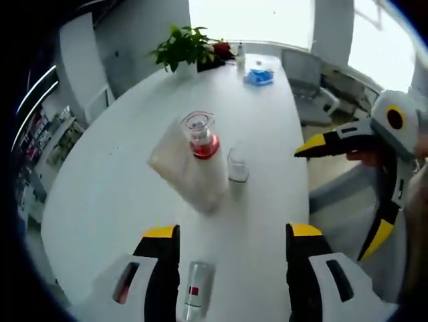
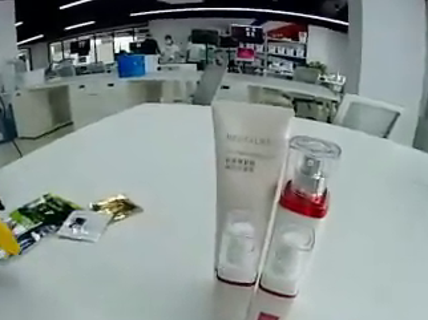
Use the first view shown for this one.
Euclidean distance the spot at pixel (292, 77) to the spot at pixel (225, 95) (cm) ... 97.2
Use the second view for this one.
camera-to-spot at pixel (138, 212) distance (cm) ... 39.7
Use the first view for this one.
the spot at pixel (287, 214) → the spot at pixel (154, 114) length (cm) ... 56.5
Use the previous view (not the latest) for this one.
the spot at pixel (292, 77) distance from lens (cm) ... 105.1
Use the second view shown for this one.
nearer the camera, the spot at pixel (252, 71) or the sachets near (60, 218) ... sachets near (60, 218)
